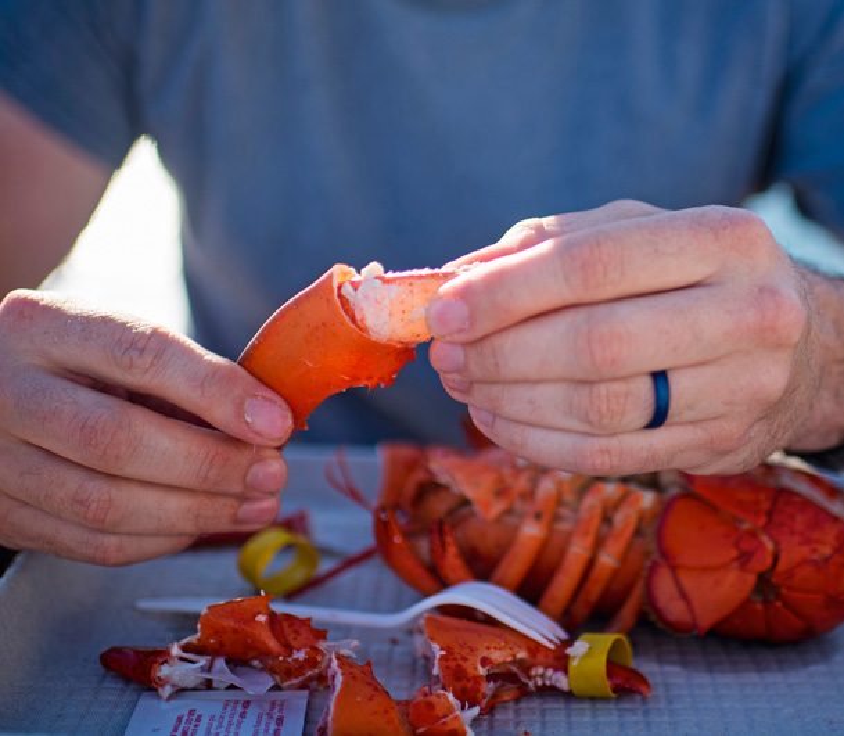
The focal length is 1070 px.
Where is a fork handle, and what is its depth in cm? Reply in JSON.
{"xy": [279, 607], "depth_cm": 41.2}
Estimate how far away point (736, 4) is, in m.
0.555
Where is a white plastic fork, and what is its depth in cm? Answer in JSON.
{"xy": [367, 618], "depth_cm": 40.8}
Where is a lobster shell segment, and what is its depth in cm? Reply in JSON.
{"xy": [233, 652], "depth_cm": 37.3}
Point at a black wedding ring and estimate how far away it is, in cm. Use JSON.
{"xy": [660, 399], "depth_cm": 34.2}
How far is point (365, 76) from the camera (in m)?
0.566
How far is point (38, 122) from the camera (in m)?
0.544
